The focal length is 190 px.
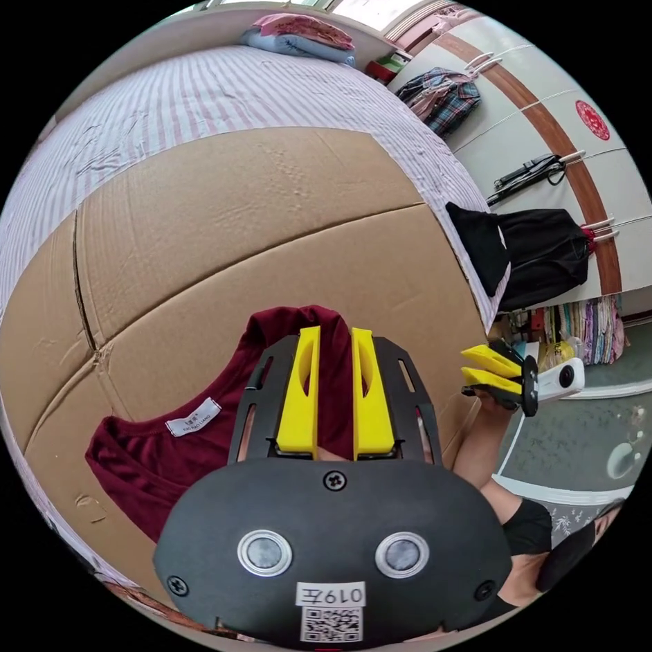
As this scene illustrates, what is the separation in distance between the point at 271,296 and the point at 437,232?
1.736 feet

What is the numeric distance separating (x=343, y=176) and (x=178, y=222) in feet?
1.197

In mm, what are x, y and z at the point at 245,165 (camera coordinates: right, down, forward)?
(-160, -319, 290)

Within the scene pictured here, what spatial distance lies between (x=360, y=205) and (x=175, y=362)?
46.2 cm

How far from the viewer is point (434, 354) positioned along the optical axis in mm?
420

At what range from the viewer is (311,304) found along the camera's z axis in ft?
1.031

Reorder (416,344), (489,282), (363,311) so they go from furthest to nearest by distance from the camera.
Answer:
(489,282) > (416,344) > (363,311)

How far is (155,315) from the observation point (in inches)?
8.48

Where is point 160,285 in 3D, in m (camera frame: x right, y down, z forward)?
(-0.243, -0.060, 0.222)

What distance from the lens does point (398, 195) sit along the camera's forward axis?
1.488 feet

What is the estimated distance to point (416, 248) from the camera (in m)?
0.444

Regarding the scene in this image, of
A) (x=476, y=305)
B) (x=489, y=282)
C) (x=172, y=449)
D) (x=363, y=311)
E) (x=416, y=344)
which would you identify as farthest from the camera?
(x=489, y=282)

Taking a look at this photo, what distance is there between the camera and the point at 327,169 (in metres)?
0.367

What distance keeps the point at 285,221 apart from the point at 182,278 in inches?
7.67

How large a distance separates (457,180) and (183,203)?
47.34 inches

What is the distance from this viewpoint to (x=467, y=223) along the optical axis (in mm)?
626

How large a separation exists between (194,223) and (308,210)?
204 millimetres

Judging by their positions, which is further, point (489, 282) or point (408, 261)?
point (489, 282)

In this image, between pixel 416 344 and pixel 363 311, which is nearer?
pixel 363 311

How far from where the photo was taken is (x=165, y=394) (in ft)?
0.685

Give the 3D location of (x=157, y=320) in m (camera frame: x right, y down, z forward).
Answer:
(-0.240, -0.009, 0.216)

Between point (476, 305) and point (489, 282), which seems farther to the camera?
point (489, 282)

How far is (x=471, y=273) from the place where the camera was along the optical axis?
59.6 centimetres
